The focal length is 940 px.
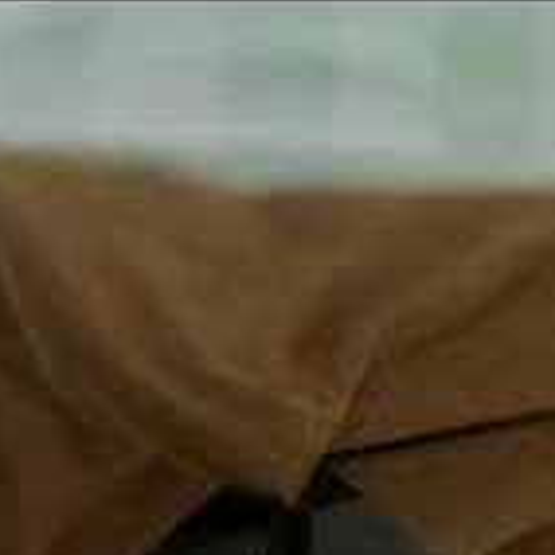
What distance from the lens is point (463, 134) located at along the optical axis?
12.82 inches

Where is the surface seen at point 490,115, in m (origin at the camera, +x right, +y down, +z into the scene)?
(0.074, -0.056, 0.330)

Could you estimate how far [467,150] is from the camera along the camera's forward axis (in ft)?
1.070

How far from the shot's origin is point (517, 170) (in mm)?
335

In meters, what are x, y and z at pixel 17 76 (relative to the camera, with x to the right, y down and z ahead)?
(-0.072, -0.056, 0.268)

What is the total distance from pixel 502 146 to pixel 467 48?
36mm

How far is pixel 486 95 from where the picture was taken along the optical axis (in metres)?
0.328

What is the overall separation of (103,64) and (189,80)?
2.6 centimetres

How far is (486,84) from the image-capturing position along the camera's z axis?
32.8 centimetres

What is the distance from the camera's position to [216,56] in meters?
0.290

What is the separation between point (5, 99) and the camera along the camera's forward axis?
0.875 ft

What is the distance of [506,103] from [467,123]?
1.8cm

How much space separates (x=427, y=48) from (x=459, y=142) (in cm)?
3.3

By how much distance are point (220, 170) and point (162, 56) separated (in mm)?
37

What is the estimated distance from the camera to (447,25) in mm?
320

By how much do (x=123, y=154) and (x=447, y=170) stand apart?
0.369 feet

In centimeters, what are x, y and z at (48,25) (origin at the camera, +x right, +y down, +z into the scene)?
(-6.4, -7.1, 27.1)

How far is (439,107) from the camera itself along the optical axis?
1.055 feet
